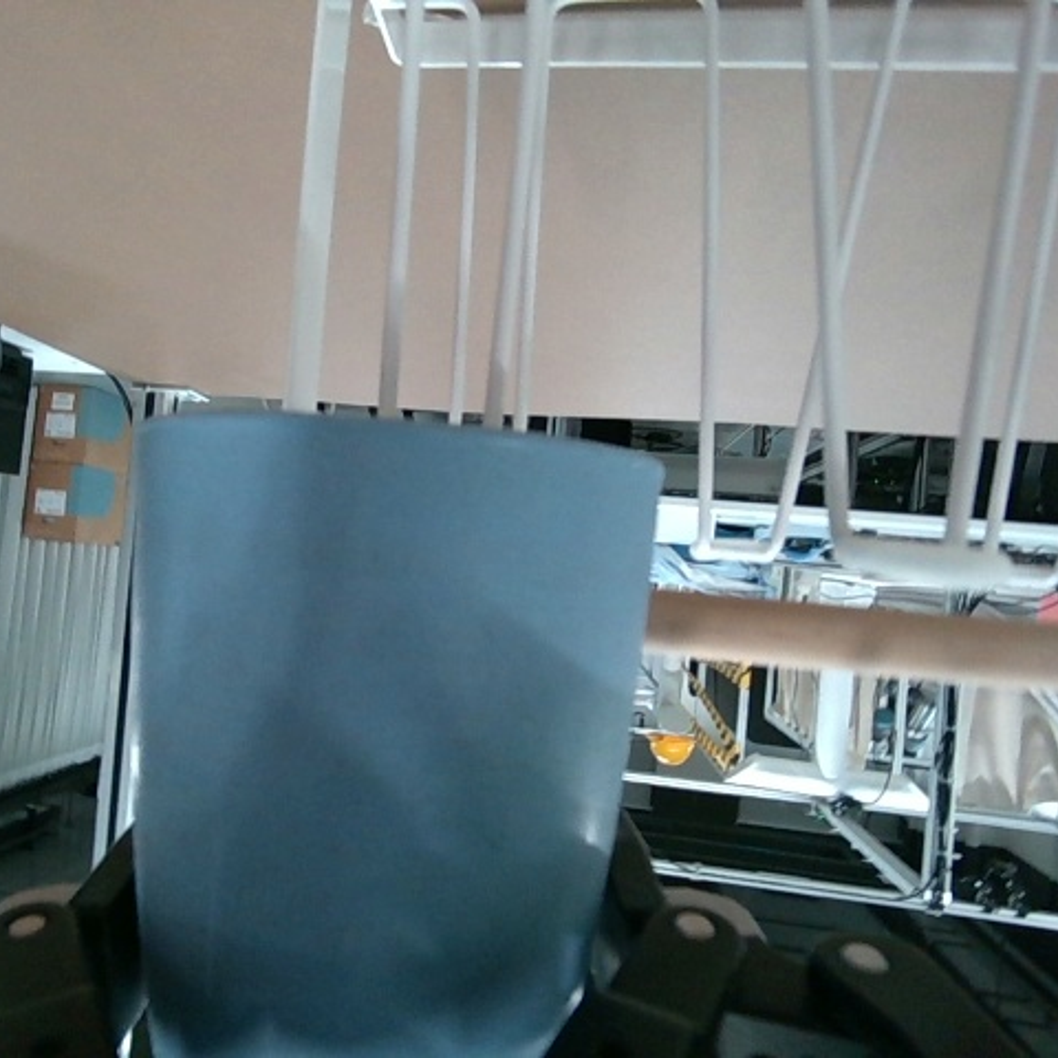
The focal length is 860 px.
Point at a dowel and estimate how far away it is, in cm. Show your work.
Location: (871, 640)
Edge pixels: (889, 674), (894, 611)
Apparent size = √((894 - 889)² + (674 - 611)²) = 63 px
Physical size ≈ 1.2 cm
Distance = focal length · physical size / apparent size = 860 · 1.2 / 63 = 16.4 cm
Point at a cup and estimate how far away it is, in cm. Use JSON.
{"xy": [375, 730], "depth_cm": 9.2}
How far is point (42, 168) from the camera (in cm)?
38.5
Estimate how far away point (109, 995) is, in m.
0.114
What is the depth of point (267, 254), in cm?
47.3
